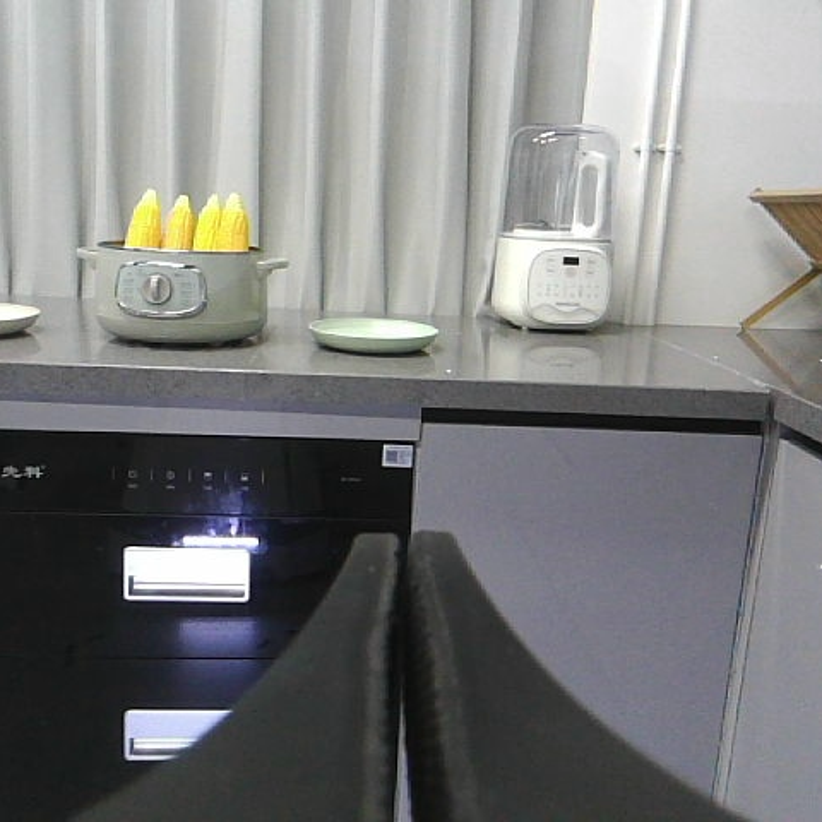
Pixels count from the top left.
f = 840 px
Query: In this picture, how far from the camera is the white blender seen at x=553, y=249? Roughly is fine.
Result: 1.5 metres.
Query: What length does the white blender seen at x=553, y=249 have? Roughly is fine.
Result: 0.4 metres.
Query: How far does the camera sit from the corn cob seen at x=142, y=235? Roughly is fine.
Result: 1.3 metres.
